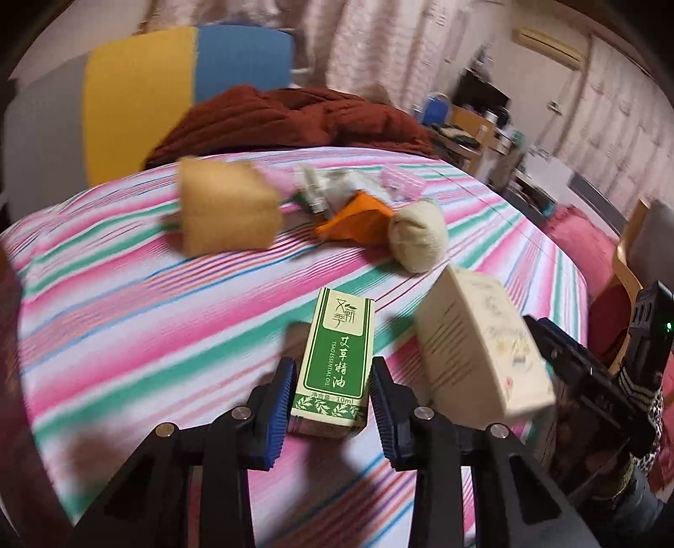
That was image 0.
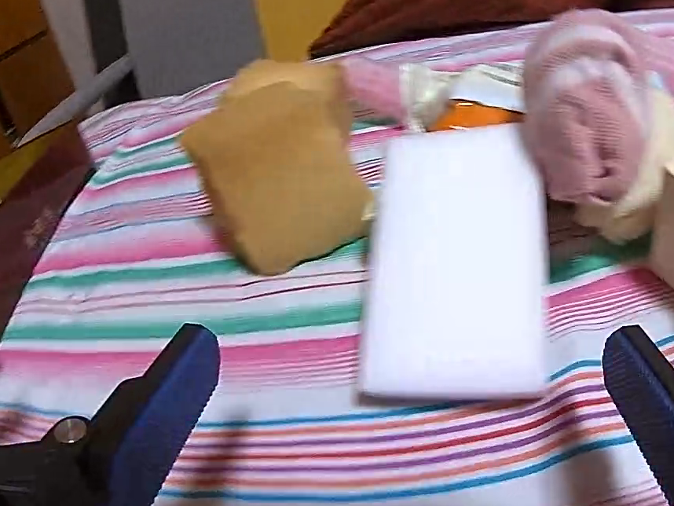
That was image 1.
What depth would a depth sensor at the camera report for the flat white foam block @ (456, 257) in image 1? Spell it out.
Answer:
sixteen centimetres
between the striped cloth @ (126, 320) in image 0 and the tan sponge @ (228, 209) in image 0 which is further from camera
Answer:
the tan sponge
